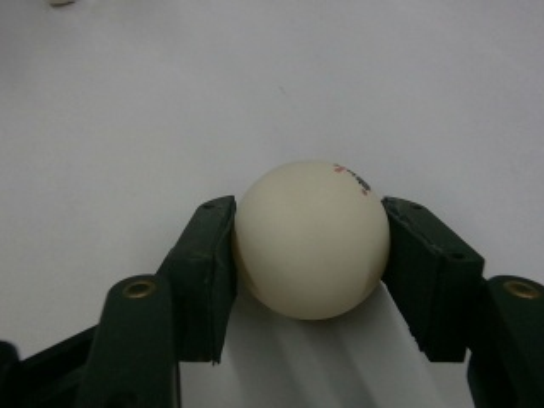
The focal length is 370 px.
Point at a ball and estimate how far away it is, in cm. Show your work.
Pixel: (310, 238)
Edge pixels: (233, 240), (390, 240)
Size in the image = 390 - 233 = 157 px
Physical size ≈ 3.5 cm
Depth = focal length * physical size / size in the image = 370 * 3.5 / 157 = 8.2 cm
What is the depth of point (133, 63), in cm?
14.3
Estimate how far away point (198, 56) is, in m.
0.146
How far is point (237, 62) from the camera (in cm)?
14.7
